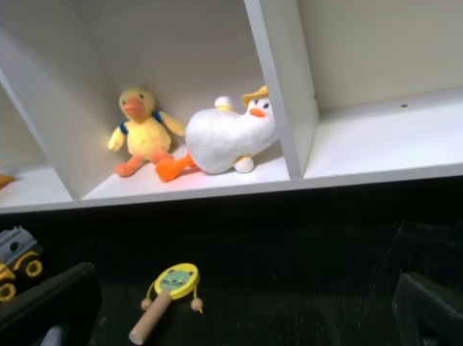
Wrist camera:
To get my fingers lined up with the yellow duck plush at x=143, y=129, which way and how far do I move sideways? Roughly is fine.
Left: 0.17 meters

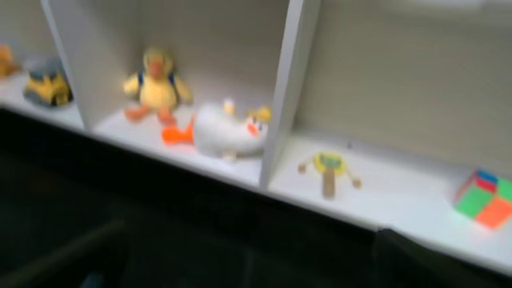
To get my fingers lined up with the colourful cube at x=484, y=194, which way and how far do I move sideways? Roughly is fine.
Right: 0.30 meters

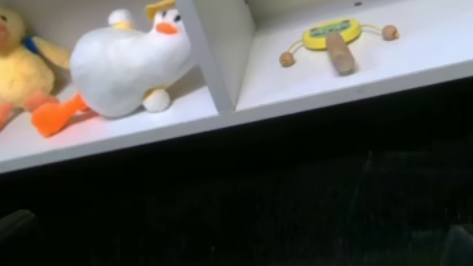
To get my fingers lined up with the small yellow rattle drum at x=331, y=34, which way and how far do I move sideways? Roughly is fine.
Right: 0.07 meters

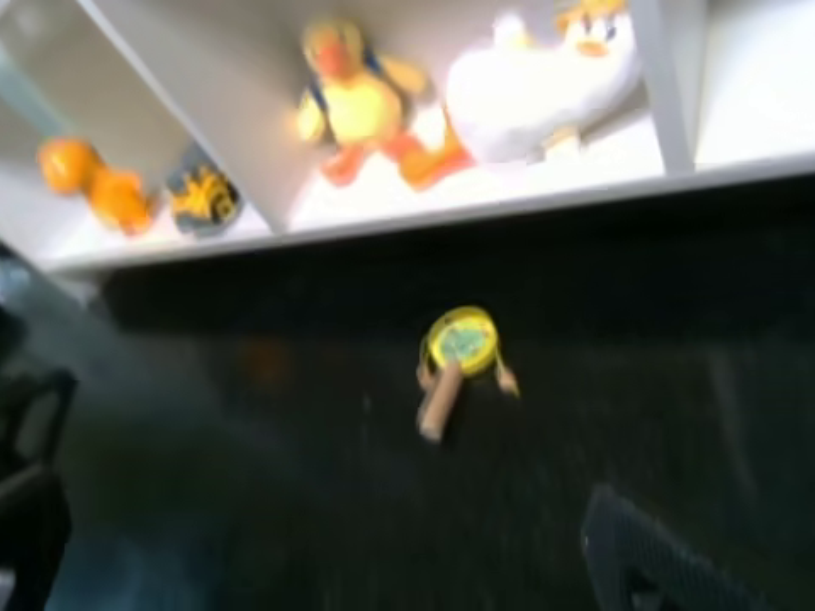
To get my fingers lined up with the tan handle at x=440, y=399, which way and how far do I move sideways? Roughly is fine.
Right: 0.07 meters

